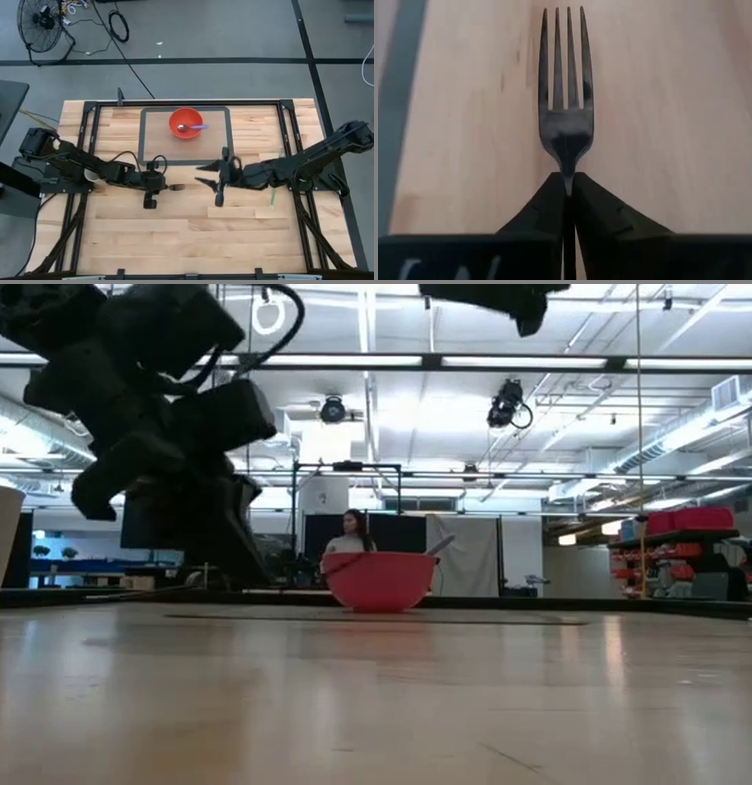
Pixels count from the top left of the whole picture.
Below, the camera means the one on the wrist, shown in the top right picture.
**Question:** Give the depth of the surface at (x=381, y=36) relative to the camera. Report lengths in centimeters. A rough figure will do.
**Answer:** 19 cm or so.

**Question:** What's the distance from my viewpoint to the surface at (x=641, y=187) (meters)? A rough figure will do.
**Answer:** It's about 0.14 m away.

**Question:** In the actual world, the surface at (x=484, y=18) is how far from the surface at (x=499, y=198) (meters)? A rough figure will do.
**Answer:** About 0.14 m.

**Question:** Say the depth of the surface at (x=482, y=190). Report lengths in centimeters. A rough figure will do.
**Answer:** Somewhere near 14 cm.

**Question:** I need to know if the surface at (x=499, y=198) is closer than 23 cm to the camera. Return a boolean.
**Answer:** true

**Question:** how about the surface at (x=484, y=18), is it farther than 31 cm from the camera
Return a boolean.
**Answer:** false

